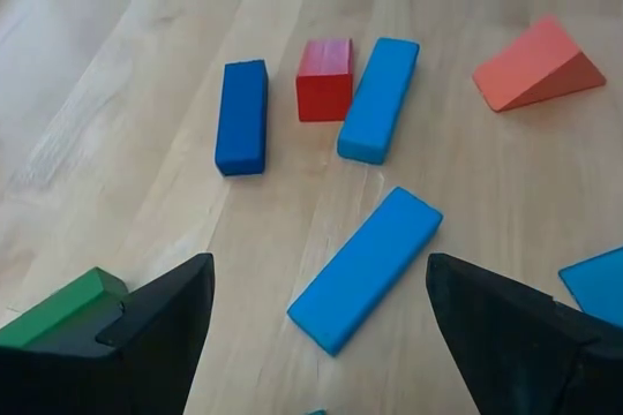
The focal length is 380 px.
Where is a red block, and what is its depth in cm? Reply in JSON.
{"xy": [324, 68], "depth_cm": 19.6}
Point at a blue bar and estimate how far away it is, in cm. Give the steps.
Position in the image: (242, 113)
Opposite edges: (219, 117), (265, 118)
Span in pixels = √((265 - 219)² + (118 - 117)²) = 46 px
True span ≈ 2.6 cm
Depth = focal length · true span / span in pixels = 380 · 2.6 / 46 = 21.5 cm
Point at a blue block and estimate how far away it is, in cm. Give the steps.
Position in the image: (345, 292)
Opposite edges: (309, 335), (419, 200)
Span in pixels = √((419 - 309)² + (335 - 200)²) = 174 px
True span ≈ 7.5 cm
Depth = focal length · true span / span in pixels = 380 · 7.5 / 174 = 16.4 cm
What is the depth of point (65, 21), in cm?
29.9
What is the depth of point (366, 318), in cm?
16.0
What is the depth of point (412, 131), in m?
0.199
